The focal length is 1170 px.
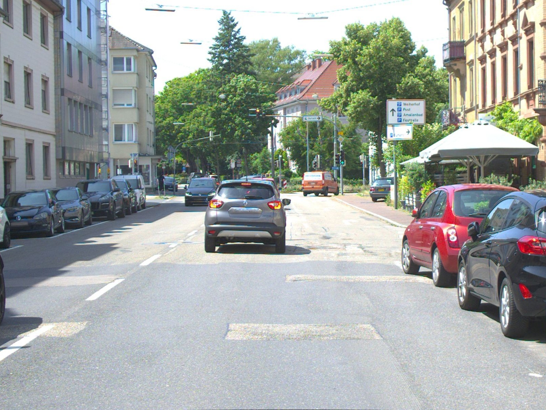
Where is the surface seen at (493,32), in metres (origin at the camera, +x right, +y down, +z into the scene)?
(10.07, -7.79, 53.19)

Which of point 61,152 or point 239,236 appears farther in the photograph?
point 61,152

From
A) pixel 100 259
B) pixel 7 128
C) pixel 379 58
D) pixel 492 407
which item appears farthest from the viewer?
pixel 379 58

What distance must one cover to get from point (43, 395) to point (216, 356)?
2.10m

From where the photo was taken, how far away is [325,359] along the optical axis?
10146 mm

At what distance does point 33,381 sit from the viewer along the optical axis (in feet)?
29.4

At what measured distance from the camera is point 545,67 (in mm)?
42018

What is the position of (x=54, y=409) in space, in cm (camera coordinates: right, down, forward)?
(-149, 139, 803)

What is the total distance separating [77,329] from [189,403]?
4.30 m

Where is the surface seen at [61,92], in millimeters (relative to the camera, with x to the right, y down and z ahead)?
(-10037, -5275, 55522)

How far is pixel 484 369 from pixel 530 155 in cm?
3522

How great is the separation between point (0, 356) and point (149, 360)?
1341mm

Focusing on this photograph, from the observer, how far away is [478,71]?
5921 cm

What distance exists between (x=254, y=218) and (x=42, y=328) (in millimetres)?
12179

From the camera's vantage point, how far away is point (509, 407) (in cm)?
803

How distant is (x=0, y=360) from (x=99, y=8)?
5817cm

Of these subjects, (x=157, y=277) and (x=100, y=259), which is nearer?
(x=157, y=277)

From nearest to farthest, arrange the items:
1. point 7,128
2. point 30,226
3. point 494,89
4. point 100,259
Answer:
point 100,259, point 30,226, point 7,128, point 494,89

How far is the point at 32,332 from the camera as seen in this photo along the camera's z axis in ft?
39.1

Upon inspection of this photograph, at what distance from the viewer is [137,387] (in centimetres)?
878

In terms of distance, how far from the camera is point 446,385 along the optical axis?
8.85 m

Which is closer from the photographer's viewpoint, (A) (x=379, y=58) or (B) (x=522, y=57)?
(B) (x=522, y=57)

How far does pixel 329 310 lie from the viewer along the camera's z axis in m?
14.1
